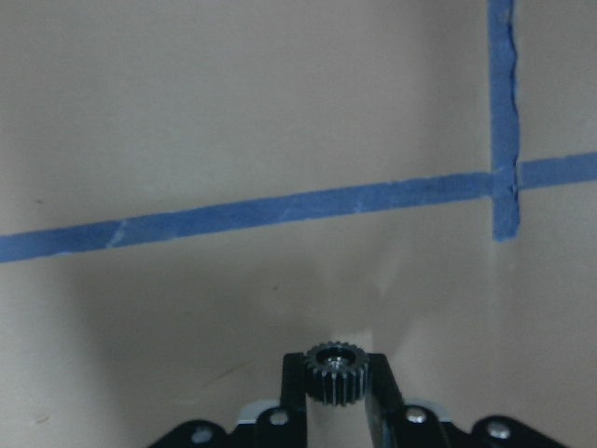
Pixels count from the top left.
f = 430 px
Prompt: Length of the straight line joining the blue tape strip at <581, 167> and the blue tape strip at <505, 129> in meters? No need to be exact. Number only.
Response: 0.03

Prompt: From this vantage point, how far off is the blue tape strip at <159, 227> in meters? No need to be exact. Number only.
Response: 0.16

